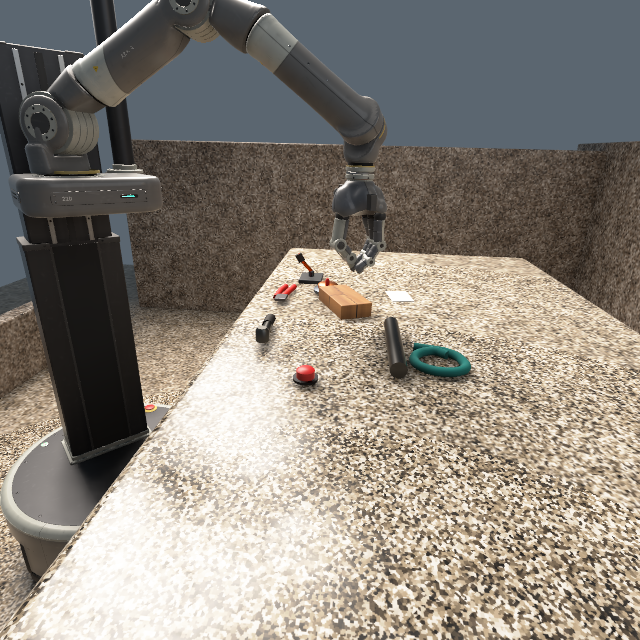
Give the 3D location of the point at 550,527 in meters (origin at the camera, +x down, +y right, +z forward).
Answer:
(0.223, 0.247, 0.453)

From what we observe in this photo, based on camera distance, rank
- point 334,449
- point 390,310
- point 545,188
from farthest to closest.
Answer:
point 545,188 → point 390,310 → point 334,449

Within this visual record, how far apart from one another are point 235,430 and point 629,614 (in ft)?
1.517

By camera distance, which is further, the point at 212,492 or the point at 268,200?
the point at 268,200

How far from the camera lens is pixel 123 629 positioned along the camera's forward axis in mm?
347

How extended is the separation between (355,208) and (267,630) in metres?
0.712

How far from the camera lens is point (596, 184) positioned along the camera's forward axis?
265.5 cm

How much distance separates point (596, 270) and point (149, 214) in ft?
9.808

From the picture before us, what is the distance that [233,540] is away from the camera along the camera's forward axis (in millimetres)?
428

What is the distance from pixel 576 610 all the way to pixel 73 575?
453 millimetres

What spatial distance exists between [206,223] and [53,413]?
1577mm

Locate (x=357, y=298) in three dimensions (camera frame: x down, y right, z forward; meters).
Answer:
(-0.053, 0.092, 1.040)

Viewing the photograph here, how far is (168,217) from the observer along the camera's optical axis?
298.9cm

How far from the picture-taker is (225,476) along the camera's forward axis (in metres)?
0.512

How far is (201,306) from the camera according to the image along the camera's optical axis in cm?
321.7

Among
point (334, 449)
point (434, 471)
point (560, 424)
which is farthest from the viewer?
point (560, 424)

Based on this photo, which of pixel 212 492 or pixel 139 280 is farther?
pixel 139 280

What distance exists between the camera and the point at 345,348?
856 mm

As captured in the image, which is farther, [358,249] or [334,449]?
[358,249]

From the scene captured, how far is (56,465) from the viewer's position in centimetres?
125.8

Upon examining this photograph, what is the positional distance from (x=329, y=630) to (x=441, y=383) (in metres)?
0.459

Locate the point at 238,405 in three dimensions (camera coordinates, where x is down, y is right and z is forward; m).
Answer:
(0.133, -0.126, 0.655)

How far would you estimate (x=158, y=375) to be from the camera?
2.296 metres
